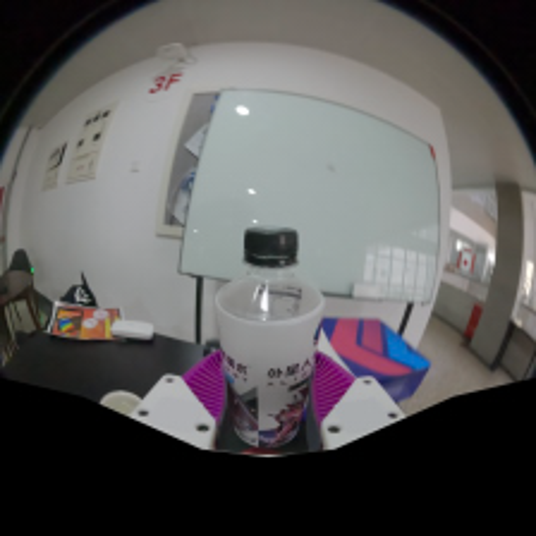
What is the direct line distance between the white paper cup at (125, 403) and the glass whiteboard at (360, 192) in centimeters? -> 99.2 centimetres.
